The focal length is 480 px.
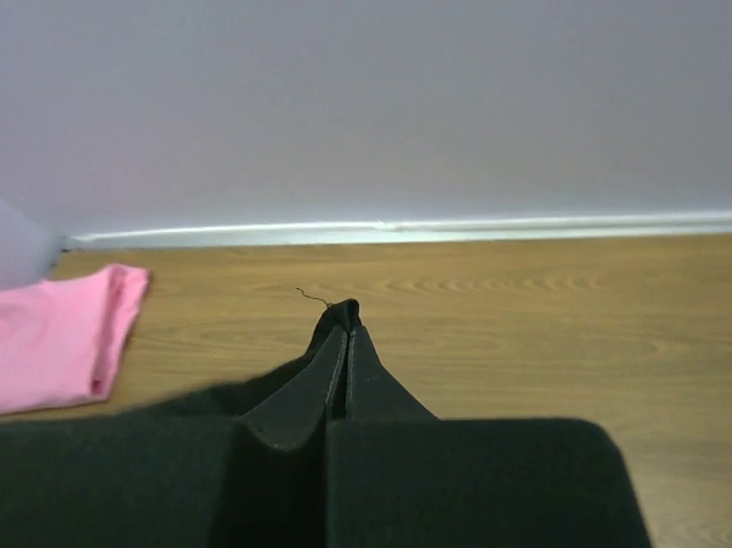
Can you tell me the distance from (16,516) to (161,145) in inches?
25.33

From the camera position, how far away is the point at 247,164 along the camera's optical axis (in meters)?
0.60

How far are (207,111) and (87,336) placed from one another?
0.36m

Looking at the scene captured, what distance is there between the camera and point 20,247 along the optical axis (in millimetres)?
817

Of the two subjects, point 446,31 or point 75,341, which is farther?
point 75,341

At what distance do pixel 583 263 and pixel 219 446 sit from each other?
562 millimetres

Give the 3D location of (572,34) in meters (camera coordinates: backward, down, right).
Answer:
(-0.383, -0.194, 0.167)

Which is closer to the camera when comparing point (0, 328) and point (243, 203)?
point (243, 203)

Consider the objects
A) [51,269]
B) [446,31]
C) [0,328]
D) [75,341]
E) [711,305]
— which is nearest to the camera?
[446,31]

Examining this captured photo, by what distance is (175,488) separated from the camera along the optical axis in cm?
3.1

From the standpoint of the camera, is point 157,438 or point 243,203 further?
point 243,203

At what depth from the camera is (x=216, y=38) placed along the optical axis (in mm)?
450

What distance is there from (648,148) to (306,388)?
493 mm

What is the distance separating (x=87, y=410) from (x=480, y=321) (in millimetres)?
529

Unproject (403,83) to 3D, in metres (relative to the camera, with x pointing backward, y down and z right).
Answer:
(-0.455, -0.182, 0.036)

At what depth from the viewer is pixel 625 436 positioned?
1.435ft

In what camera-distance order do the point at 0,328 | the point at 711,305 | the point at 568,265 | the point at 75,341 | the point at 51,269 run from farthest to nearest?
the point at 51,269 → the point at 0,328 → the point at 75,341 → the point at 568,265 → the point at 711,305

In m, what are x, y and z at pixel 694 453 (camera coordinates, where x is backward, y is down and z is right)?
(-0.414, 0.158, 0.288)

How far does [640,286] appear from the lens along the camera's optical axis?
50.3 cm

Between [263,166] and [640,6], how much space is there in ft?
1.38

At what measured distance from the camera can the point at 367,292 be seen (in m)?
0.60

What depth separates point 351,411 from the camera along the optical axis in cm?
8.2

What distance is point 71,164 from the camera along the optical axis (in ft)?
2.22
